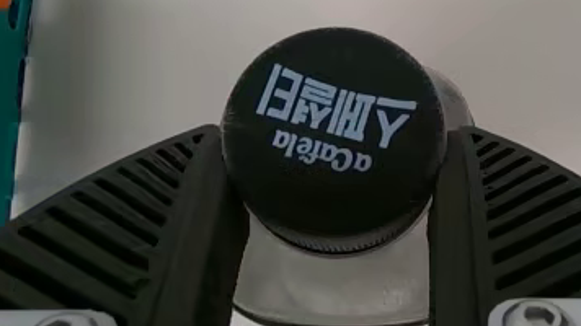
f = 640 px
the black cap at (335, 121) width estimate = 1.5 in
